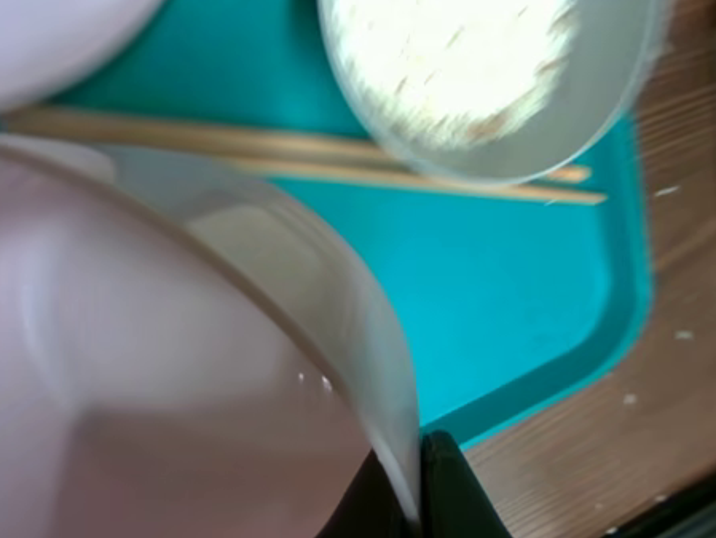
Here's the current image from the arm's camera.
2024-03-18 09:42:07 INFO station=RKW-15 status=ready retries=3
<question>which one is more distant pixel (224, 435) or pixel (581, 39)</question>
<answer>pixel (581, 39)</answer>
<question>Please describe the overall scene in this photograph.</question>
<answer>A turquoise tray rests on a brown wooden surface and holds a pair of light wooden chopsticks and a pale bowl containing what appears to be white rice. A large, pale pinkish bowl fills the lower left of the view, with the dark tip of a gripper at its rim. Part of another pale, rounded object is visible in the upper left corner.</answer>
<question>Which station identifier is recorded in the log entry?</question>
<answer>The recorded station identifier is RKW-15.</answer>
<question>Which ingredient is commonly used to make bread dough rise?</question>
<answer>Yeast.</answer>
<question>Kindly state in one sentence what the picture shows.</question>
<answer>The picture shows a pale pinkish bowl close to the camera above a turquoise tray with chopsticks and a bowl of white, rice-like food on a wooden surface.</answer>
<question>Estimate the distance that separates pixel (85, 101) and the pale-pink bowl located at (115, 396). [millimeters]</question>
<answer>101 mm</answer>
